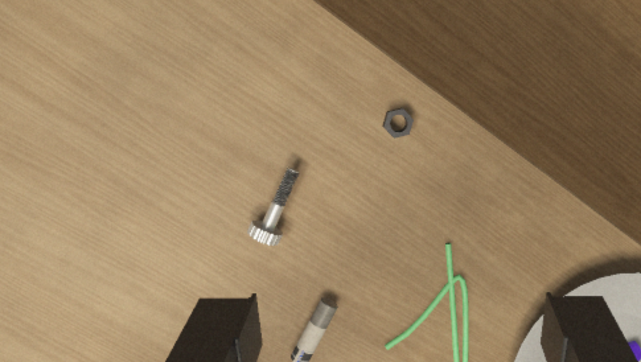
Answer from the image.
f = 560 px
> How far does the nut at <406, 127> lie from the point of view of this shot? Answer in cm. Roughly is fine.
39 cm.
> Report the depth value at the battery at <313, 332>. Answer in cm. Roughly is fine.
42 cm.
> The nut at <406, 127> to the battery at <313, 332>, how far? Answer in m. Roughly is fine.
0.16 m.
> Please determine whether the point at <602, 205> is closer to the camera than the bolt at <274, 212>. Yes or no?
No.
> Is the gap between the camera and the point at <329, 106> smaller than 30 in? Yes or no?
Yes.
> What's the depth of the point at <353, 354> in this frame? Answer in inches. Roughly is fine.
17 in.
